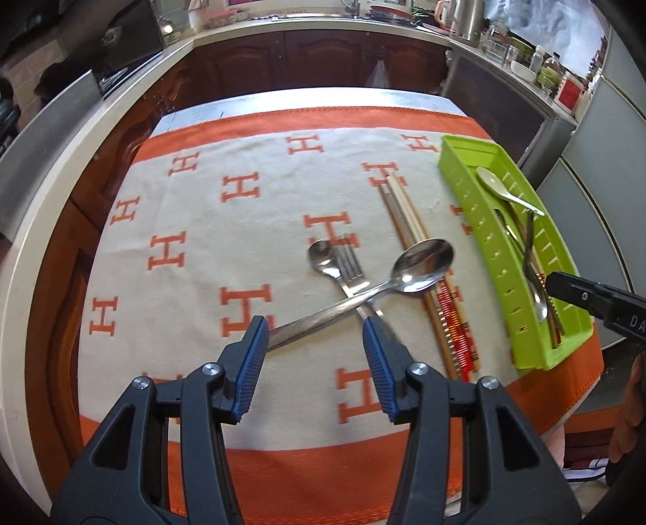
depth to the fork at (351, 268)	22.2 cm.
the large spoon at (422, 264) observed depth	20.3 cm.
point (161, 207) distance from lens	26.3 cm.
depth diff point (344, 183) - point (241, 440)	13.2 cm.
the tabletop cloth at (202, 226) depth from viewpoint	24.8 cm.
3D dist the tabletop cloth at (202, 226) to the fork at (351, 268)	16.3 cm.
